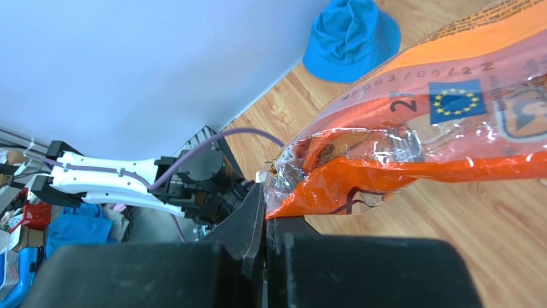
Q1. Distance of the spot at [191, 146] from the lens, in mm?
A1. 895

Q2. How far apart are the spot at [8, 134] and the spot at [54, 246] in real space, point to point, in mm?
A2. 327

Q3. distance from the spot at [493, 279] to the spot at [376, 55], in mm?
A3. 476

